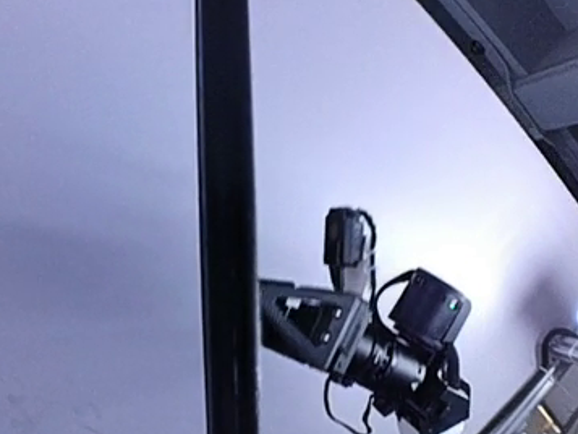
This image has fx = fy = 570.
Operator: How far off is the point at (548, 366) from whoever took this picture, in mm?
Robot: 858 millimeters
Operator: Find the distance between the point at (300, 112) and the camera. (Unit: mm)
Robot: 787 millimeters
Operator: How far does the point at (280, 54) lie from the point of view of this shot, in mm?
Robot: 782 millimeters
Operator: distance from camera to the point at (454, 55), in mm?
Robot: 845 millimeters
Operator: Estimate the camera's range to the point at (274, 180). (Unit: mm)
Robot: 778 millimeters
